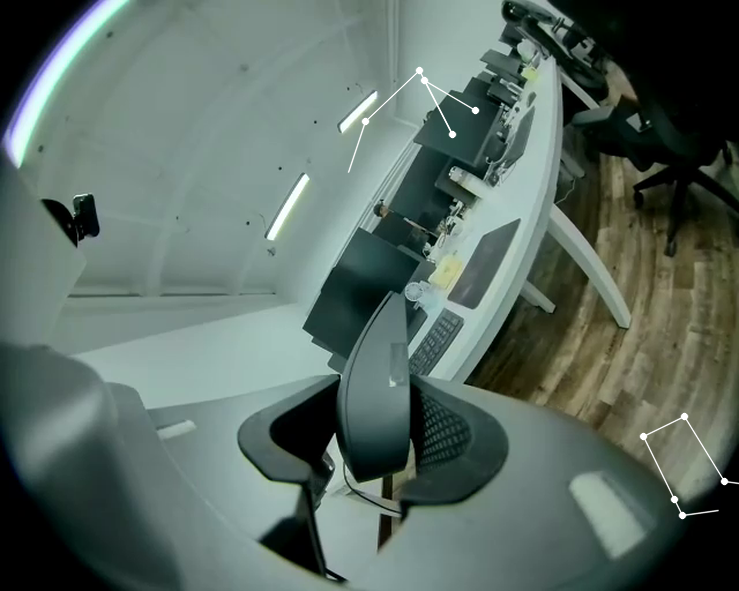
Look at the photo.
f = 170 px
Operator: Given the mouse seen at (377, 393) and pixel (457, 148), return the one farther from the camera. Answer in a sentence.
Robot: Pixel (457, 148) is the more distant one.
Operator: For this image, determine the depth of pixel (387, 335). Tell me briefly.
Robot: Depth: 0.09 meters.
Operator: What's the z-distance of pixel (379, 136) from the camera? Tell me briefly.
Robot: 3.33 meters from the camera.
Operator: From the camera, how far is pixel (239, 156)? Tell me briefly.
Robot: Roughly 1.76 meters.
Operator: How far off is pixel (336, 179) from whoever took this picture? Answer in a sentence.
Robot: It's roughly 3.54 meters from the lens.
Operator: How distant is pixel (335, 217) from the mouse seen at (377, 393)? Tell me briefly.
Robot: About 4.01 meters, straight-line.
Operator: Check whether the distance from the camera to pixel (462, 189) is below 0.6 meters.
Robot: Nope
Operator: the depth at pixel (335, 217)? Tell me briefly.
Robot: About 3.63 meters from the camera.
